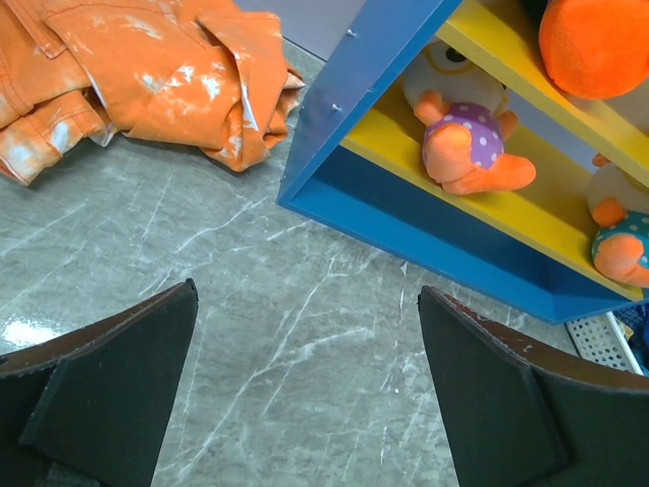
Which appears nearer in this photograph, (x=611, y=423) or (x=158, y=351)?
(x=611, y=423)

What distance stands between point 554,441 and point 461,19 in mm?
298

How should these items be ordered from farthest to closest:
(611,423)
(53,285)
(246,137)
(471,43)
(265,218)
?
(265,218) → (246,137) → (53,285) → (471,43) → (611,423)

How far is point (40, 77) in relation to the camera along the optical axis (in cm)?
33.8

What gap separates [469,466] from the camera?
0.098 m

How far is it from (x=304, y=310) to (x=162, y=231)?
17.1 centimetres

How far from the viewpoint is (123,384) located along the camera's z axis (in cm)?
9.6

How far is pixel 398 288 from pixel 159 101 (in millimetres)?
351

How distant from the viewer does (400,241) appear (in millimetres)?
541

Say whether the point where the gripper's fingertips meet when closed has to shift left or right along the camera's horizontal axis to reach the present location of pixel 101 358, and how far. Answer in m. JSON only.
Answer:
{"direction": "left", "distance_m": 0.043}

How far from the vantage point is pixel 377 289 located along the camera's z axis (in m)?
0.504

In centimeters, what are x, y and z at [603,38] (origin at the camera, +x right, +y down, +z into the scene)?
(19.4, -14.4, 27.2)

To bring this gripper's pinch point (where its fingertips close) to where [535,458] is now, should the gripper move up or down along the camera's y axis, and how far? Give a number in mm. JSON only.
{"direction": "down", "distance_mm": 20}

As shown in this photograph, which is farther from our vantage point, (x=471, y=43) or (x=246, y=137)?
(x=246, y=137)

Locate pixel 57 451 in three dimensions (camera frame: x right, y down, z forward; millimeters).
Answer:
(-49, 38, 73)

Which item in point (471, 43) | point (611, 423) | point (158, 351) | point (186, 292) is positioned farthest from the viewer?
point (471, 43)

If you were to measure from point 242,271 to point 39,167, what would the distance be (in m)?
0.203

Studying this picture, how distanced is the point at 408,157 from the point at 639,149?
208 millimetres

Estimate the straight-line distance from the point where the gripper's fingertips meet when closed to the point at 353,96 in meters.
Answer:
0.258

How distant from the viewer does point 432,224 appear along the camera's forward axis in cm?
58.5

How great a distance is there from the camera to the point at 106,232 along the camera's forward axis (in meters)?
0.372

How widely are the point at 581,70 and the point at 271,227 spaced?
1.064 feet

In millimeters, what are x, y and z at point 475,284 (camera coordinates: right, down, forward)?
(223, 57, 582)

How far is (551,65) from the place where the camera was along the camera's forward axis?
30.2 centimetres

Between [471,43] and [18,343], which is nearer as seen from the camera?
[471,43]

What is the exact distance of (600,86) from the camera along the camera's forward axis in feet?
0.975

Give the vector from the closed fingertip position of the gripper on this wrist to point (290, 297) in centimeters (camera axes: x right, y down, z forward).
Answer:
(-3.0, 4.0, 29.1)
